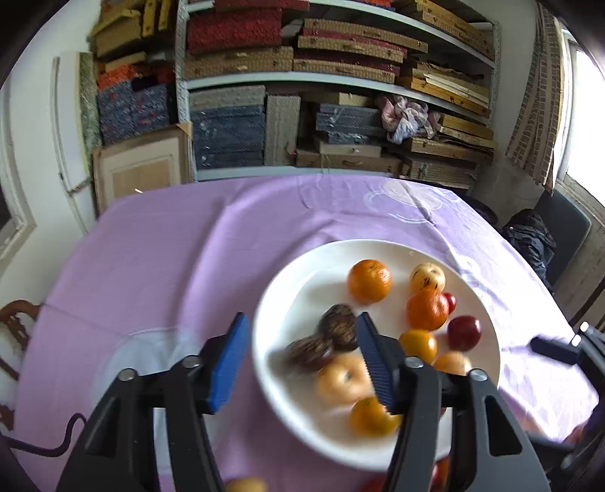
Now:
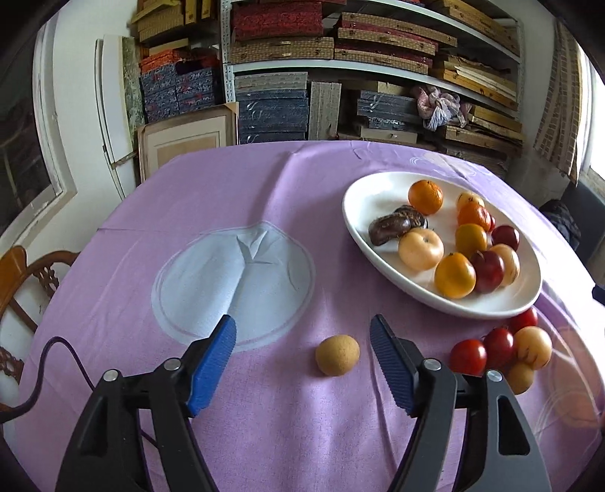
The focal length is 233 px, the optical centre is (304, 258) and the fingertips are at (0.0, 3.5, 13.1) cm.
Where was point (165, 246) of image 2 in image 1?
[95, 345]
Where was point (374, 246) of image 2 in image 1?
[289, 375]
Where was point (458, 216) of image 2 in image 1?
[409, 304]
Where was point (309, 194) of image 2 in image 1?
[233, 277]
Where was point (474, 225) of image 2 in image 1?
[422, 333]
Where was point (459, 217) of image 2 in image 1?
[409, 307]
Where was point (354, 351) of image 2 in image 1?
out of view
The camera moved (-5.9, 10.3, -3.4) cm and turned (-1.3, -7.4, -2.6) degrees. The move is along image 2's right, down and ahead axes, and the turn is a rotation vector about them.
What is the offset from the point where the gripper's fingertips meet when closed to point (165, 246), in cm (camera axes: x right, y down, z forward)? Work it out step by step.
Same point in image 1: (95, 345)
Lens distortion: too large to triangulate
Depth by eye ≈ 24.6 cm
Right of the camera ≈ -16.8 cm
Down from the camera ≈ -1.4 cm
Offset = (right, down, depth) - fingertips = (-16.8, -1.4, 24.6) - (0.0, 3.5, 13.1) = (-16.8, -4.9, 11.5) cm
Would closing now pinch that exact spot? no
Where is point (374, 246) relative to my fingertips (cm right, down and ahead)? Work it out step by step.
Same point in image 1: (289, 375)
Lens distortion: small
Corrected for the turn = (289, 375) rotated by (1.3, 7.4, 2.6) degrees = (314, 368)
Parallax in y = 368 - 246 = 122 px
Pixels from centre = 368 - 258 = 110 px
Depth = (focal length · move down - pixels from centre · move ahead) / parallax = (233 · 10.3 - 110 · (-3.4)) / 122 = (2399.9 - (-374)) / 122 = 2773.9 / 122 = 22.7 cm
Right of the camera ≈ 7.1 cm
Down from the camera ≈ -1.2 cm
Offset = (right, down, depth) - fingertips = (7.1, -1.2, 22.7) - (0.0, 3.5, 13.1) = (7.1, -4.7, 9.6) cm
Would closing now pinch that exact spot? no
